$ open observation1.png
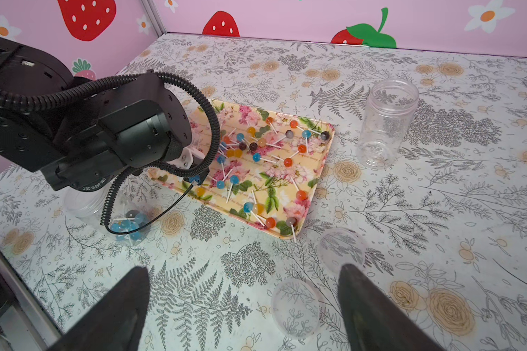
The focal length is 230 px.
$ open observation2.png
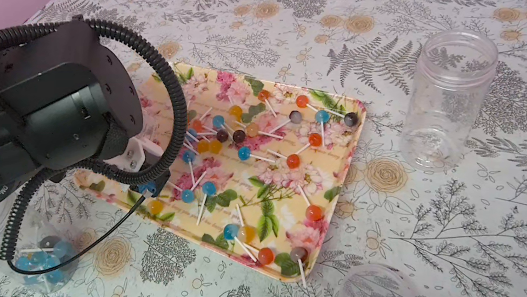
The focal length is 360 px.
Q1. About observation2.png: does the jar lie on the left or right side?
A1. right

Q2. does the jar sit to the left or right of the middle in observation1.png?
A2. right

